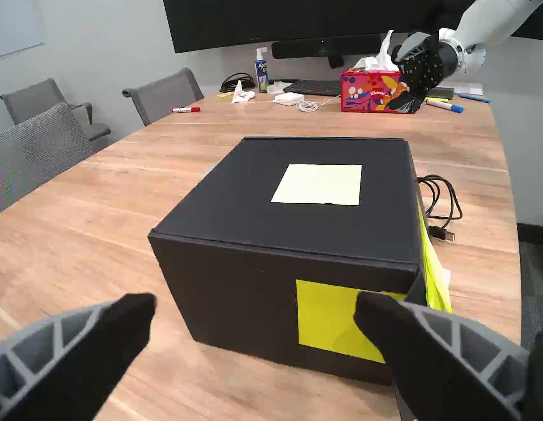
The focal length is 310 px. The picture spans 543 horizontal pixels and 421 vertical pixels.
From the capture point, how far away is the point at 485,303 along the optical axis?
334mm

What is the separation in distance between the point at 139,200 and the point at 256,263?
0.492m

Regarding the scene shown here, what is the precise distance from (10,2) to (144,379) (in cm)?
288.3

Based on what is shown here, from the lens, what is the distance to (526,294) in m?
1.174

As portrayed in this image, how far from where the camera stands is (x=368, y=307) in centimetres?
10.2

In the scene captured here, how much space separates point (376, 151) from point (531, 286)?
4.556 feet

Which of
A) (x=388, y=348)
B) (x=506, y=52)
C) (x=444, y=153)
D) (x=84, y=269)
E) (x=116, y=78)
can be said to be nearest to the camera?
(x=388, y=348)

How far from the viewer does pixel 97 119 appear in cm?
229.6

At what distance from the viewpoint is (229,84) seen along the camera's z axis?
1548 millimetres

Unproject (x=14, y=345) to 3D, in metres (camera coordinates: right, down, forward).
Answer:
(-0.060, 0.032, 0.061)

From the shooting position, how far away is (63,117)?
0.913 metres

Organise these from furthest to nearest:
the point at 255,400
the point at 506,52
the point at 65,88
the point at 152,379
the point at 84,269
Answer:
the point at 65,88, the point at 506,52, the point at 84,269, the point at 152,379, the point at 255,400

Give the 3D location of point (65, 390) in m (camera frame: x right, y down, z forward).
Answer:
(-0.048, 0.042, 0.062)

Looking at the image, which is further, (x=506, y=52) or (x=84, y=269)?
(x=506, y=52)

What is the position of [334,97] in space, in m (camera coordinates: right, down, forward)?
(0.241, -0.429, 1.161)

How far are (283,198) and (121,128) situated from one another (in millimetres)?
2359

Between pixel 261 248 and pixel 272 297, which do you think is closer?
pixel 261 248

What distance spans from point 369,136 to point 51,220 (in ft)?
2.558

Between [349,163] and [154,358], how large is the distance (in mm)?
298

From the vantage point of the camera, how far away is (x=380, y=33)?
1.134 metres

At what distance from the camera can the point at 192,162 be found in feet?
2.551

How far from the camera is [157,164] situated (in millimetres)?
792

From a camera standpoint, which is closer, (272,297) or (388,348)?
(388,348)
